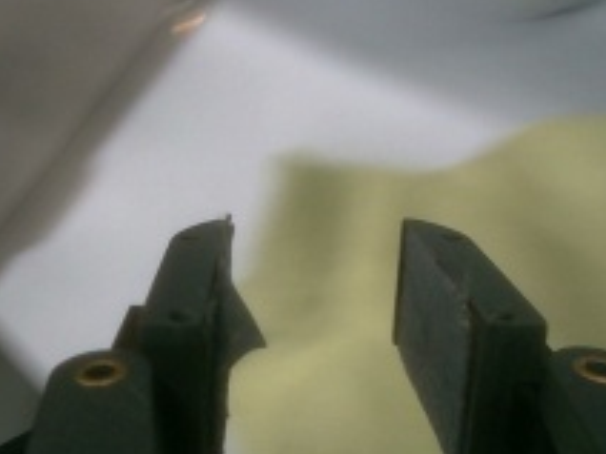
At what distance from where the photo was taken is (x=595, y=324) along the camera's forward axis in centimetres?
15.6

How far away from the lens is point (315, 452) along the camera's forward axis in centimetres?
17.0

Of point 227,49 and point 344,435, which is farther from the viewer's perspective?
point 227,49

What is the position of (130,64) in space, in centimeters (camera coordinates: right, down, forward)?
(-6.7, -6.3, 23.7)

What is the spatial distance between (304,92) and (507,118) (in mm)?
65

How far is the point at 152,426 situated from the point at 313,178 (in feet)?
0.463

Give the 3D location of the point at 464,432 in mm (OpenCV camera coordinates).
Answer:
(19, 24, 74)

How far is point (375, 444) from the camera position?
16.5 centimetres

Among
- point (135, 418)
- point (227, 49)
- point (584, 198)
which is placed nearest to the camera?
point (135, 418)

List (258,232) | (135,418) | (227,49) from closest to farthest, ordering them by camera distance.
1. (135,418)
2. (258,232)
3. (227,49)

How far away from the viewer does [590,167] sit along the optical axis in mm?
168

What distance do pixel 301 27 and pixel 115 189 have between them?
8.8 centimetres

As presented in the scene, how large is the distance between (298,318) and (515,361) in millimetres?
115

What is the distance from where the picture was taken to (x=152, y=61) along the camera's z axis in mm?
234

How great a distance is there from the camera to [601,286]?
0.158 meters

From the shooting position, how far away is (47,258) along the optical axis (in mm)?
226

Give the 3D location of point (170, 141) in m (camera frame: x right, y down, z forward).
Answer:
(-0.048, -0.031, 0.222)

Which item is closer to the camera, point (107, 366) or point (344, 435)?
point (107, 366)

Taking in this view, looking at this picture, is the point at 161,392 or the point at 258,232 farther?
the point at 258,232

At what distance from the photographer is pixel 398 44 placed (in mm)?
200

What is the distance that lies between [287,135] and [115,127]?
7.2cm

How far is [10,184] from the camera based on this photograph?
243 millimetres
